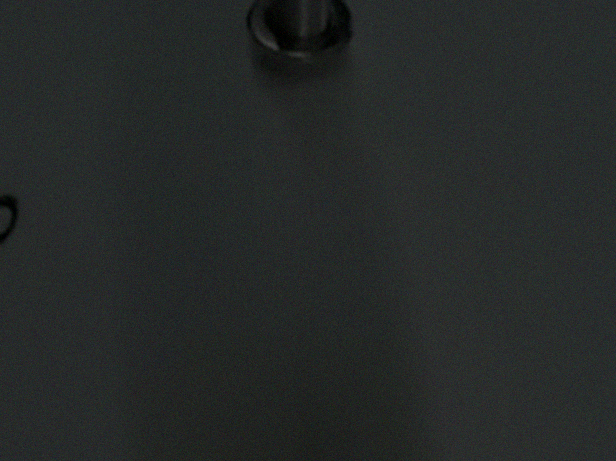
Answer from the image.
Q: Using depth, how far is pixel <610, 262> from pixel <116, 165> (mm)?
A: 174 mm
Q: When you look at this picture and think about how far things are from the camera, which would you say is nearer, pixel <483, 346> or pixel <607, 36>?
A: pixel <483, 346>
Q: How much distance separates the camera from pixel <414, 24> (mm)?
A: 185 mm
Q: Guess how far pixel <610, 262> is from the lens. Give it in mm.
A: 153 mm
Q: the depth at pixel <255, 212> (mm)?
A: 156 mm
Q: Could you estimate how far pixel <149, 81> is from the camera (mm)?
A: 174 mm
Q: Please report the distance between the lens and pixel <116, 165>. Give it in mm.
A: 162 mm
